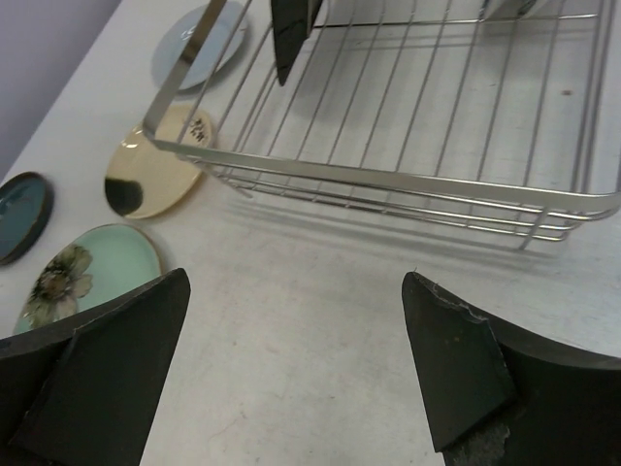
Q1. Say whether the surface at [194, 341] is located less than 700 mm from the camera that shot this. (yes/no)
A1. yes

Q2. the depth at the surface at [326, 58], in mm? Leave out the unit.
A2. 412

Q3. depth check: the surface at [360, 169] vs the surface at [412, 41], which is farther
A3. surface at [412, 41]

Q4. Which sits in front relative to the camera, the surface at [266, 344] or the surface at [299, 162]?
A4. surface at [299, 162]

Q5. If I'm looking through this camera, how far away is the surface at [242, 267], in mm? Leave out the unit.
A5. 350

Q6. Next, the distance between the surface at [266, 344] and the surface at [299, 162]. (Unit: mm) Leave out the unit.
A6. 162

